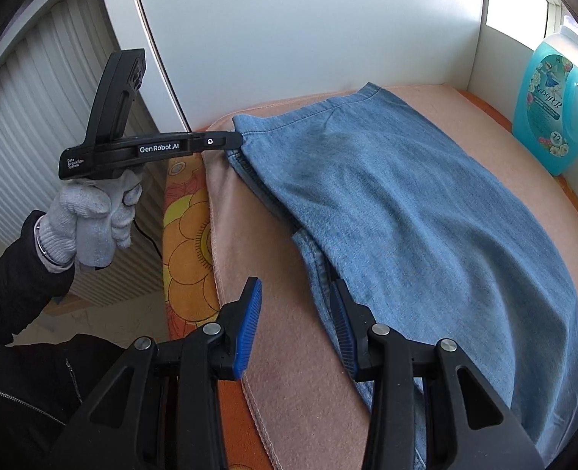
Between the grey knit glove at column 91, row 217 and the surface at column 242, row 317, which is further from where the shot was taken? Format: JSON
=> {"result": "grey knit glove at column 91, row 217"}
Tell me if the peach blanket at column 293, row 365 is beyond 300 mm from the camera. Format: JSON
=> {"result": false}
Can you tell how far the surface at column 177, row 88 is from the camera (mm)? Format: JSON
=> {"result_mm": 262}
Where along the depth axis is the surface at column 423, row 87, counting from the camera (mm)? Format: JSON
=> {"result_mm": 326}
